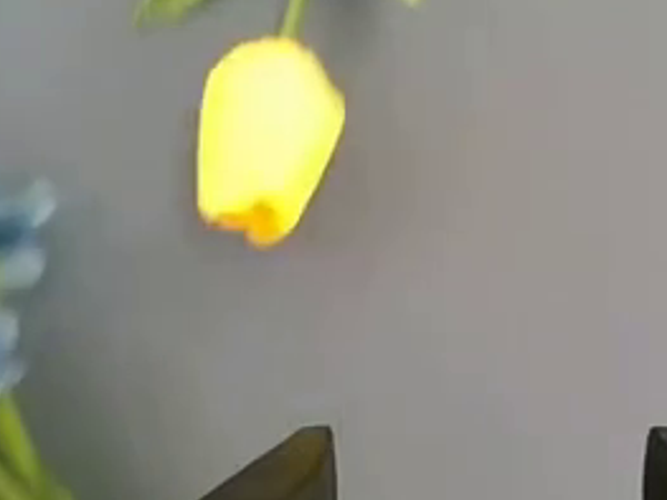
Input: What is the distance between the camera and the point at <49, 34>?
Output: 0.234 m
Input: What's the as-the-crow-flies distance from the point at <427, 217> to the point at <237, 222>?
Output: 0.053 m
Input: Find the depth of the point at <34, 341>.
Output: 0.221 m
